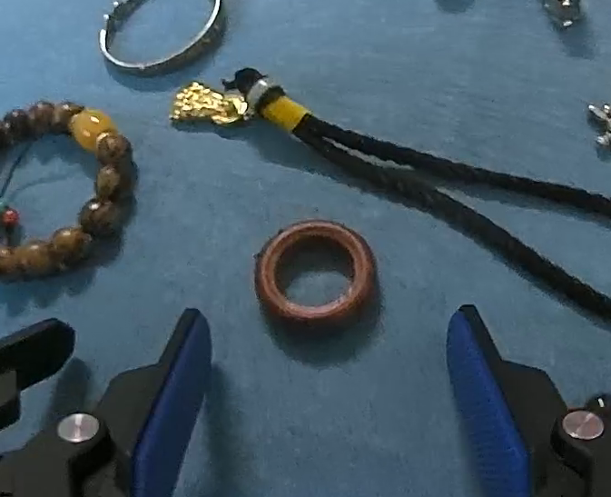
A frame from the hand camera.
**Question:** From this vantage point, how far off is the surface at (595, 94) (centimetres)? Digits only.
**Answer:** 14.9

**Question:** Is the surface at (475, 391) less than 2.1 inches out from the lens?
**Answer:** no

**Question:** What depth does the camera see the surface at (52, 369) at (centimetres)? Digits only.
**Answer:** 12.9

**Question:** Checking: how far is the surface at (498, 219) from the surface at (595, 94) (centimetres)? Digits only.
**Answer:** 5.6

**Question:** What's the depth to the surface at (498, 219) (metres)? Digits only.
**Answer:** 0.138

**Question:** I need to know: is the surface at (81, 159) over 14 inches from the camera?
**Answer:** no

